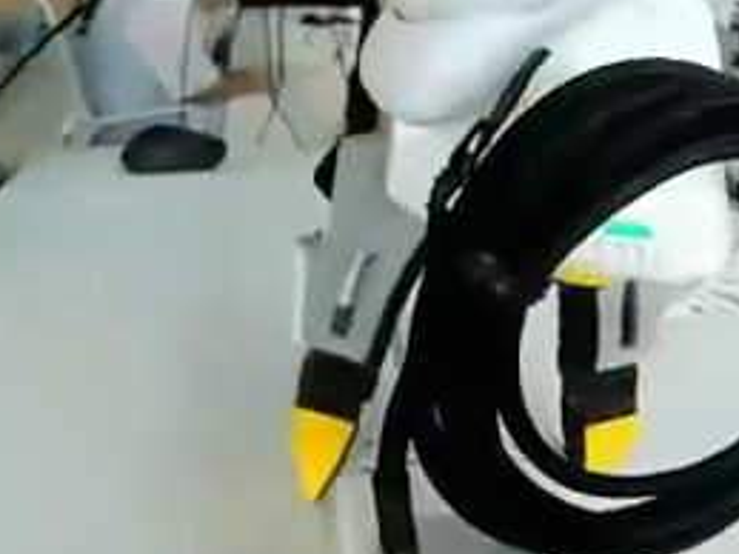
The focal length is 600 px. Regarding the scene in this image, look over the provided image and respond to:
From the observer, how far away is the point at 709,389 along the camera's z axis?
323 millimetres

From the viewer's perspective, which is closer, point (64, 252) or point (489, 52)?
point (489, 52)

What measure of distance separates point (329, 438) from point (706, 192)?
0.140 m

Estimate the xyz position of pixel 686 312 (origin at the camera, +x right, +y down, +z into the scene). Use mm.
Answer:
(230, 22, 396)

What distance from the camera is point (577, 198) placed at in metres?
0.079

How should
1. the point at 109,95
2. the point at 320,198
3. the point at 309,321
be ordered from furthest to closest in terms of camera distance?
1. the point at 109,95
2. the point at 320,198
3. the point at 309,321

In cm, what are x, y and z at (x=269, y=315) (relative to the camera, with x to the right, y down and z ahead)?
(-5.8, 2.1, 34.5)

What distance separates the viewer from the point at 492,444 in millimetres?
91

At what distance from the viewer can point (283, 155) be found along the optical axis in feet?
1.978

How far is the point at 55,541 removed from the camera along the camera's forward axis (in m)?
0.193

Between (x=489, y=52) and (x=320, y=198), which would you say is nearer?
(x=489, y=52)

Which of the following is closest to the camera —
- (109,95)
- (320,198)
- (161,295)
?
(161,295)

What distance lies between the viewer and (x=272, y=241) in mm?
430

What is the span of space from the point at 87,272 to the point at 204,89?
1.145 metres

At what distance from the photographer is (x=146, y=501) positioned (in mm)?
219

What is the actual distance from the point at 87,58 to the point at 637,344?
1.512m

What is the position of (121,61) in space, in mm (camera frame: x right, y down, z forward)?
(-624, -540, 1335)

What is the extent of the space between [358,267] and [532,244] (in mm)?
90

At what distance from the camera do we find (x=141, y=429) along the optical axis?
0.829 feet

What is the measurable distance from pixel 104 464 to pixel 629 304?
0.712ft

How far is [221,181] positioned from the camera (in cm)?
52.4

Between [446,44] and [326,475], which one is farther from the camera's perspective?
[326,475]

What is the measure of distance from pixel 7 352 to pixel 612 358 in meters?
0.297
